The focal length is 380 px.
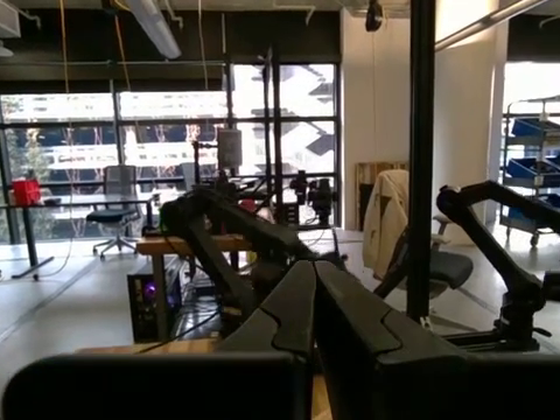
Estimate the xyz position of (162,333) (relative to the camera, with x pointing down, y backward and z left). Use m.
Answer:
(0.715, -2.186, 0.681)

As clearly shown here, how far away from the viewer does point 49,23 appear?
4.21 m

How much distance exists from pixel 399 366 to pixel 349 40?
15.077ft

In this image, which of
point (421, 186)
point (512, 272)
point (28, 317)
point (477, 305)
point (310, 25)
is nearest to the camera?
point (421, 186)

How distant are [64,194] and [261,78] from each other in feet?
8.85

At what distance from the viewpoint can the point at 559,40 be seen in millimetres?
4330

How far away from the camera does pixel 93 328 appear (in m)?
2.74

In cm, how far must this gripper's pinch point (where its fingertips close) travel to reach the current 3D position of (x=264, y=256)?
57.3

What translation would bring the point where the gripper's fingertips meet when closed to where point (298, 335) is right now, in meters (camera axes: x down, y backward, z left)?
(0.001, 0.046, 0.008)

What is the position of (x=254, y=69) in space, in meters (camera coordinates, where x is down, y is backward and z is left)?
(-1.615, -4.347, 0.288)

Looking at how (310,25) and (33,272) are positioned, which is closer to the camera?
(33,272)

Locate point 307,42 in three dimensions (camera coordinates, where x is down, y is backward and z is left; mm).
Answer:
(-1944, -4386, -318)

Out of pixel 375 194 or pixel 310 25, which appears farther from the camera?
pixel 310 25

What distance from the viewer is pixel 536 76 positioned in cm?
430.5

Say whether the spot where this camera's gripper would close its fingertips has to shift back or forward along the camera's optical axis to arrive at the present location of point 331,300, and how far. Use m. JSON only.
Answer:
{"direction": "back", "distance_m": 0.028}

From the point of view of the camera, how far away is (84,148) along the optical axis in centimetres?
441.6

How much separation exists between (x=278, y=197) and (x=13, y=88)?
3738 mm

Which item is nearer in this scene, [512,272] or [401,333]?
[401,333]

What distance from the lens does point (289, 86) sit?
14.836 ft

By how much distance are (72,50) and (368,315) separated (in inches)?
202.71

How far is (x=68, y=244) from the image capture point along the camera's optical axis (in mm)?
4604

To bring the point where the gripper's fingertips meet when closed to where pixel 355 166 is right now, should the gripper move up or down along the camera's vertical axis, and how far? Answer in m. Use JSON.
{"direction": "up", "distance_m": 0.522}

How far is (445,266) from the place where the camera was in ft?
7.13

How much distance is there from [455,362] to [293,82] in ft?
15.53

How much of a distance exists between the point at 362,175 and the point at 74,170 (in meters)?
3.37

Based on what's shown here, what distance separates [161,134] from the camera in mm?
4450

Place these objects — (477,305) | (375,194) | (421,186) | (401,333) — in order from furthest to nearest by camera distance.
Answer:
(477,305), (375,194), (421,186), (401,333)
